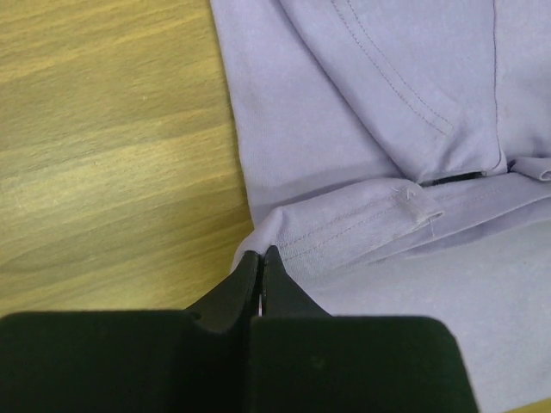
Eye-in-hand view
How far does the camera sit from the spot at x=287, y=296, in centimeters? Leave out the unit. 8.8
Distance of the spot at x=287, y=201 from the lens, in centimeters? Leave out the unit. 18.4
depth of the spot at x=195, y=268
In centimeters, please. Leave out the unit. 18.6
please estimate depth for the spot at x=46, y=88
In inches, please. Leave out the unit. 6.1
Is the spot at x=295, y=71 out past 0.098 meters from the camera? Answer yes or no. Yes
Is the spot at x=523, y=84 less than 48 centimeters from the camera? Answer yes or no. Yes
